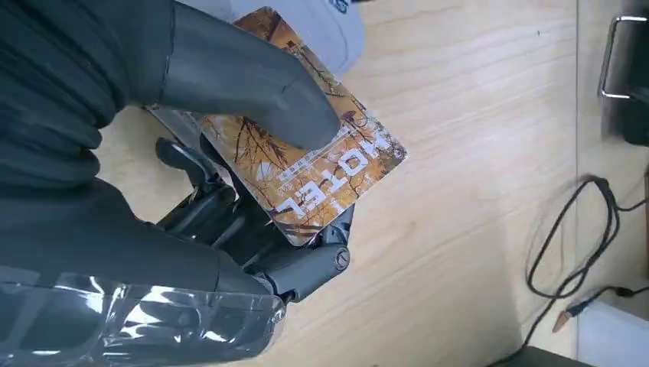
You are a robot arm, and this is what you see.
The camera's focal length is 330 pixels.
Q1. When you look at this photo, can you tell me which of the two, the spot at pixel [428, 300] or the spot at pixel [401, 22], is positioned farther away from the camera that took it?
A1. The spot at pixel [428, 300]

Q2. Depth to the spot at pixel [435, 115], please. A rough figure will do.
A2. 257 millimetres

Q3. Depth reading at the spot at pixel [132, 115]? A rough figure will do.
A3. 171 millimetres

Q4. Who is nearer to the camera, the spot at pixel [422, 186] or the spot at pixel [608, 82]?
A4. The spot at pixel [422, 186]

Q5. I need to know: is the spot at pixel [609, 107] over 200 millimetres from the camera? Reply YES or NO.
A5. YES

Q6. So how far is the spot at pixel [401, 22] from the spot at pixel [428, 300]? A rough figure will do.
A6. 230 millimetres

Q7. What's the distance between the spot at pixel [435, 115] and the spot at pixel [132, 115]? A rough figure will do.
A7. 206 millimetres

